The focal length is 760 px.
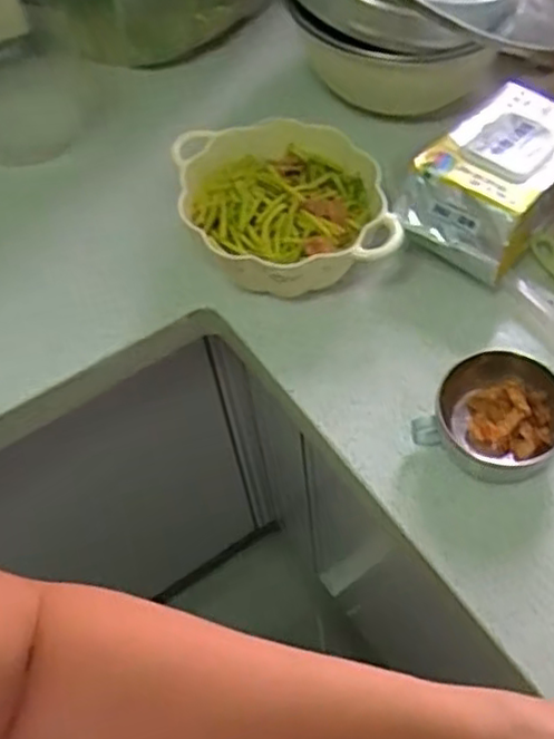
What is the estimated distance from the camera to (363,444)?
659mm

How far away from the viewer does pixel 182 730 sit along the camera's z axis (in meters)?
0.324

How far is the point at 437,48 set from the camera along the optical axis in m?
0.760

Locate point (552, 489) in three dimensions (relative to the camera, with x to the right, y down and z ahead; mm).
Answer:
(236, 103, 617)

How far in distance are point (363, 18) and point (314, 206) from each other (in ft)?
0.672

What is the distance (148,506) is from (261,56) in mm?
679

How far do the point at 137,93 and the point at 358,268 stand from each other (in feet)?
1.272

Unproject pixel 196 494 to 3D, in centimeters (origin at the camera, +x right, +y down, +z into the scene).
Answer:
(-12.1, 20.0, 122.3)

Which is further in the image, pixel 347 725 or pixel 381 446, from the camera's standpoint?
pixel 381 446

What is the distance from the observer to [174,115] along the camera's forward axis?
0.937 meters

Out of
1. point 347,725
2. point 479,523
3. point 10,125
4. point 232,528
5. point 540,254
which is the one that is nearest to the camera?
point 347,725

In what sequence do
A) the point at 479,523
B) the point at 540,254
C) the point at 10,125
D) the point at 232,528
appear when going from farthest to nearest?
the point at 232,528 > the point at 10,125 > the point at 540,254 > the point at 479,523

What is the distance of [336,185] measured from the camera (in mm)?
738

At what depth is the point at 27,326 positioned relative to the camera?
78.0 cm

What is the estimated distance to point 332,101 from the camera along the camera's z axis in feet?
2.957

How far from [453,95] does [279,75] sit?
0.212m

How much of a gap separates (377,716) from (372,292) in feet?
1.597

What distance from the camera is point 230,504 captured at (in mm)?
1259

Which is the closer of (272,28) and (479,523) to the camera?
(479,523)

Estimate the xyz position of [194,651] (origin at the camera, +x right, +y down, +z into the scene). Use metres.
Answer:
(-0.034, 0.124, 0.336)

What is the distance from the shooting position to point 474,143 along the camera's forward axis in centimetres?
72.3

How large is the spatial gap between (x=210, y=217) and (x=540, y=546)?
41.5cm

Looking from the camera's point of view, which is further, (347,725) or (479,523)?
(479,523)
